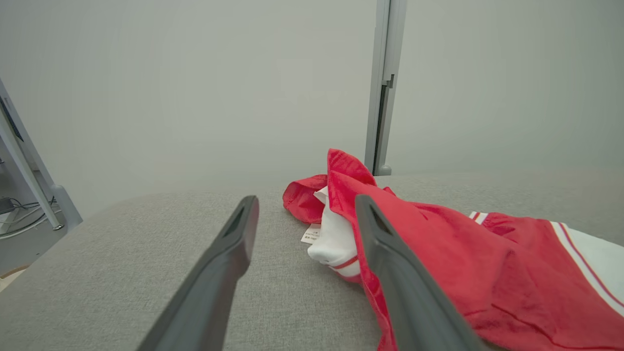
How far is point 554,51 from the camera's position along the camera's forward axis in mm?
639

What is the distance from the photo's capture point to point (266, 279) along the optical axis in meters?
0.231

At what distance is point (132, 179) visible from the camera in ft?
2.432

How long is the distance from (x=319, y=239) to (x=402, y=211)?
3.11 inches

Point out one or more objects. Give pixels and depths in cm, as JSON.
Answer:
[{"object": "garment", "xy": [441, 253], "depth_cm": 17.5}]

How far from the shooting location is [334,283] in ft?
0.731

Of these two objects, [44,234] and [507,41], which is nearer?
[507,41]

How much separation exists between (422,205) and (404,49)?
0.510 meters

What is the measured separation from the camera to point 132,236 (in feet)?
1.018

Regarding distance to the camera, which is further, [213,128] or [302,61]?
[213,128]

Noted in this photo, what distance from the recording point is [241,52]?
2.009 ft

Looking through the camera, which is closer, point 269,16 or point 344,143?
point 269,16

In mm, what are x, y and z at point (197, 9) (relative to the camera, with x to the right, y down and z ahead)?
(-263, -384, 565)

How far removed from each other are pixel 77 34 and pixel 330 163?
28.53 inches

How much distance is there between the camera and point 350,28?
1.985ft

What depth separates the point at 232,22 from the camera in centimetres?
58.2

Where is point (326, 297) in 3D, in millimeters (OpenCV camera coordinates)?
(13, 108, 210)

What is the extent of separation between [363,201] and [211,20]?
2.155ft
